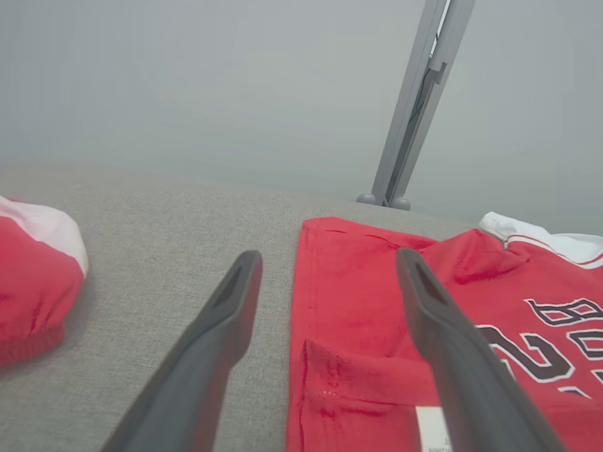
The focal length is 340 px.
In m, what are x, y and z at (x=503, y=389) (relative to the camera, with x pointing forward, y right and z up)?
(0.057, 0.037, -0.030)

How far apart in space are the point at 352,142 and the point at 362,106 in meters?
0.07

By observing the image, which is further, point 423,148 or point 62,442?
point 423,148

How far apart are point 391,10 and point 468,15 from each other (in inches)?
4.91

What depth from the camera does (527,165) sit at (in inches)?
24.33

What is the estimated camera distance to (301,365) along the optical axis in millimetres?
194

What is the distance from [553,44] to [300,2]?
0.42 meters

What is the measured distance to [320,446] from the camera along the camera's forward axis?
0.16 meters

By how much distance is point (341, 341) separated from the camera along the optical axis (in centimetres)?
21.5

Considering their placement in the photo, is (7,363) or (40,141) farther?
(40,141)

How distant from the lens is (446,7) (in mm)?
509

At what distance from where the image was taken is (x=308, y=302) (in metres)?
0.24

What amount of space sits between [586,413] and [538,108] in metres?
0.58

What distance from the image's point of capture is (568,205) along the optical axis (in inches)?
25.33

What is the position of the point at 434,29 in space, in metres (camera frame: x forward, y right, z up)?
(0.525, 0.214, 0.319)

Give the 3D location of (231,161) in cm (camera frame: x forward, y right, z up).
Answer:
(69.7, -13.9, 12.9)

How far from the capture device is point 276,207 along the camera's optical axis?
1.207 feet

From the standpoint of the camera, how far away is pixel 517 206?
0.67m

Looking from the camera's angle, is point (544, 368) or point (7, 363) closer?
point (7, 363)

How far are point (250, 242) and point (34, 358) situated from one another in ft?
0.53

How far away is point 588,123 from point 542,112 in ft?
0.30

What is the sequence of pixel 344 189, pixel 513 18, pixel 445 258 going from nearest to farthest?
1. pixel 445 258
2. pixel 513 18
3. pixel 344 189

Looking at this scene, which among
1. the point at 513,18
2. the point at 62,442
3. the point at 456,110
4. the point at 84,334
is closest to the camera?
the point at 62,442
